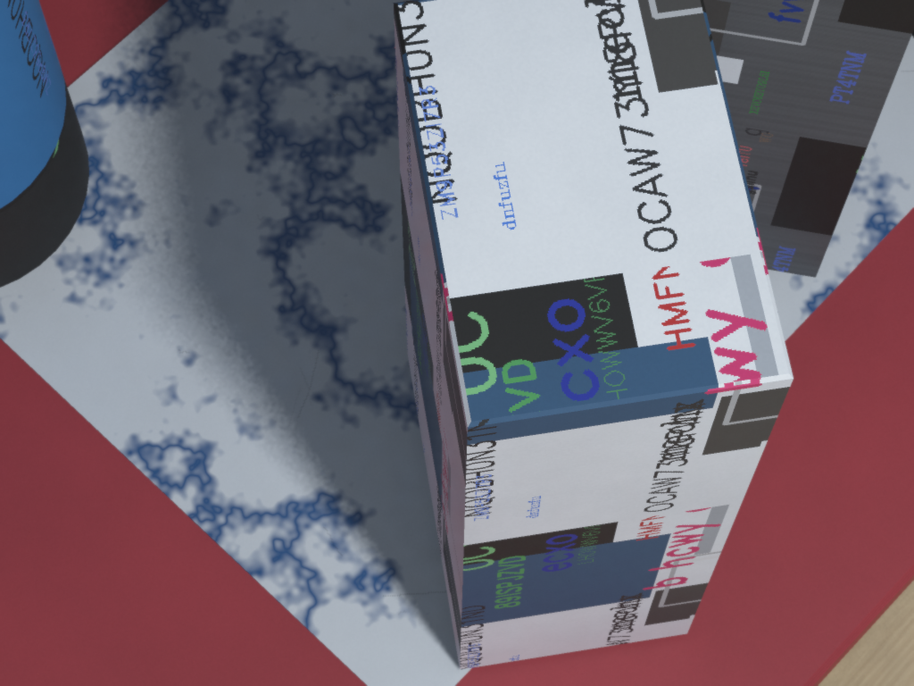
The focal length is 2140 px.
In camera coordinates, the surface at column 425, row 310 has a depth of 477 mm.
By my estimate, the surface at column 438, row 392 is 472 mm from the camera.
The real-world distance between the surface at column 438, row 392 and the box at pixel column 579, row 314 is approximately 77 mm.
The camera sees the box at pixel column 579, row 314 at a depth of 401 mm.
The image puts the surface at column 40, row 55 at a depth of 547 mm.
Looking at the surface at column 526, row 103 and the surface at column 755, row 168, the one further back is the surface at column 755, row 168.
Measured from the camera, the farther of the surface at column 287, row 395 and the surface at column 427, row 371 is the surface at column 287, row 395.
